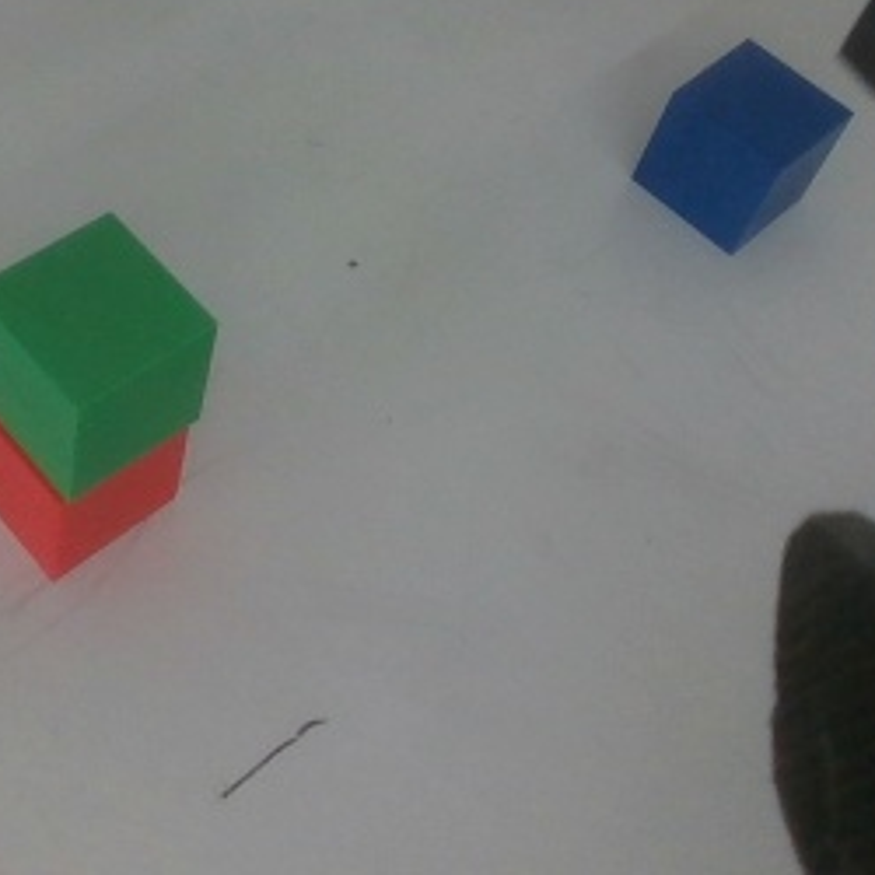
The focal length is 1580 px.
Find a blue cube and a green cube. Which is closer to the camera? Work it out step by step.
Blue cube: at (750, 127), depth ≈ 57.8 cm
Green cube: at (89, 327), depth ≈ 43.9 cm
Compare the depths: 43.9 < 57.8
Closer to the camera: green cube
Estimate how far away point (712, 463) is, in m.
0.548
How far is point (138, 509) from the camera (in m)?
0.503
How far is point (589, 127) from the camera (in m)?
0.645
